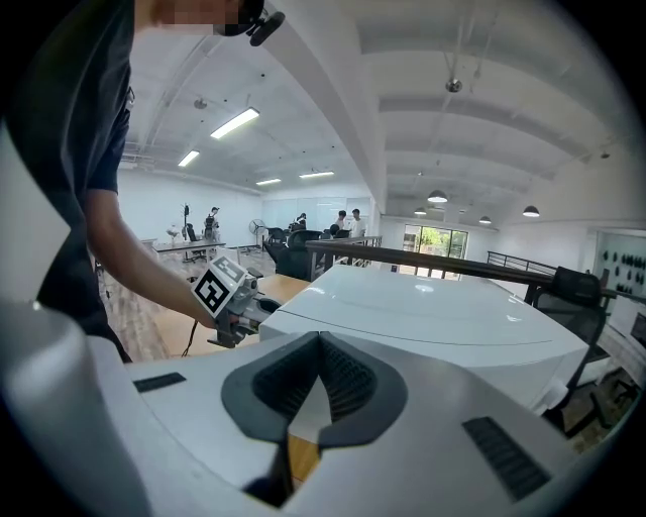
I need the actual distance from the microwave located at x=434, y=314 to point x=255, y=202, not the on-screen one. Report lengths in cm. Reply in plain English.
Answer:
From the microwave located at x=434, y=314 to point x=255, y=202 it is 760 centimetres.
Judging by depth only, is the microwave located at x=434, y=314 nearer to the viewer than point x=383, y=226? Write 1 for yes and 0 for no.
Answer:
1
Pick the farther one: point x=449, y=341 or point x=353, y=204. Reply in plain English.
Answer:
Of point x=449, y=341 and point x=353, y=204, the camera is farther from point x=353, y=204.
What distance is point x=337, y=157 from the camera at? Report lengths in cm. Reply in plain English.
Answer:
Looking through the camera, point x=337, y=157 is about 476 centimetres away.
Estimate how far from the lens point x=264, y=305 is. Report lengths in cm. Reply in plain English.
Answer:
Measured from the camera, point x=264, y=305 is 29 centimetres away.
Let me check the distance from point x=353, y=204 to point x=449, y=341. Report lengths in cm. Reply in plain English.
Answer:
The direct distance between point x=353, y=204 and point x=449, y=341 works out to 592 centimetres.
